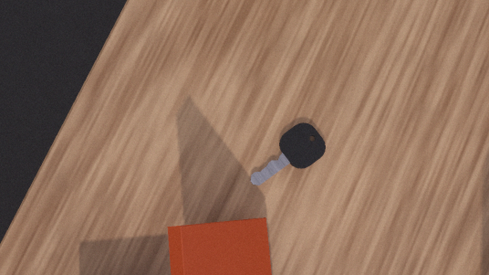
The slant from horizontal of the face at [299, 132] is 0°.
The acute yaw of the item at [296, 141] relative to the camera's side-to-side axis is 36°.
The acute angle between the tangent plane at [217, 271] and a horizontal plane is 43°.
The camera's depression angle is 81°.
